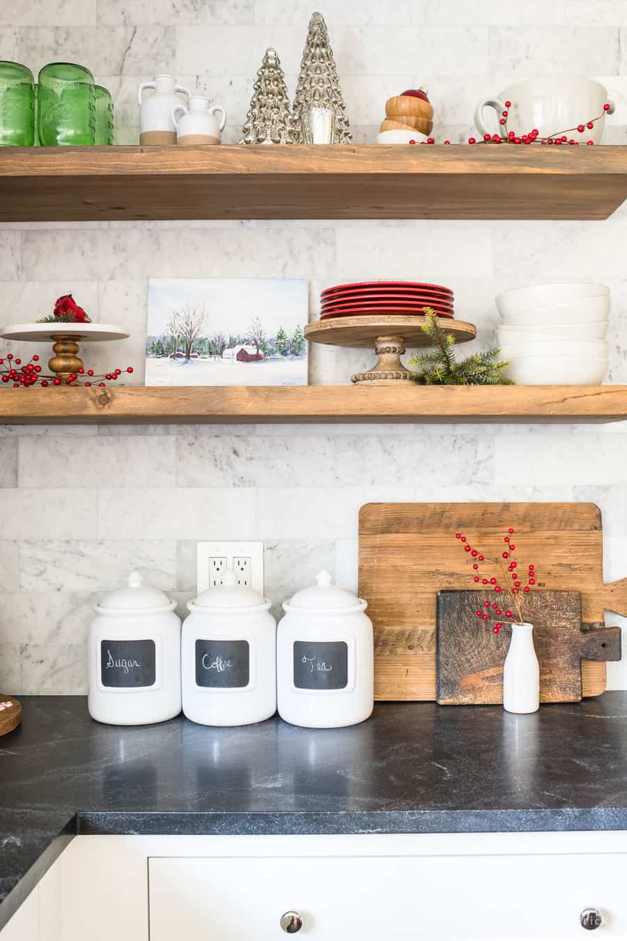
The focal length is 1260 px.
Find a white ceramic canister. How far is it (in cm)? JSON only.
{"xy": [325, 656], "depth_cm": 204.0}
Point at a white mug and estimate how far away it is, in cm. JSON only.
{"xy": [550, 107], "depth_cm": 207.3}
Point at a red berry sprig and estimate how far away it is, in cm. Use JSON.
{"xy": [501, 583], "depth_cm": 223.7}
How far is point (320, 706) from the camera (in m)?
2.04
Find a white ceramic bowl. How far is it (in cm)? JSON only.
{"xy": [547, 295], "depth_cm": 205.9}
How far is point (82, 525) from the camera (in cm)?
226.3
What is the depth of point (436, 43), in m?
2.26
